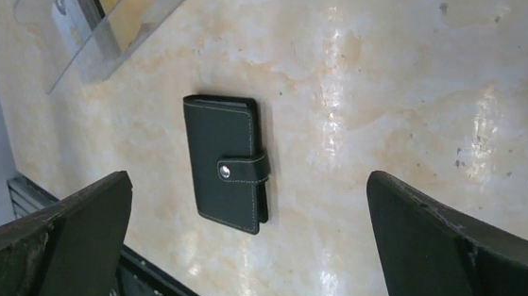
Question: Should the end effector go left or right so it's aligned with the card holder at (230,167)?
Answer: left

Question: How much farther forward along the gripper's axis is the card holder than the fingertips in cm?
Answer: 9.9 centimetres

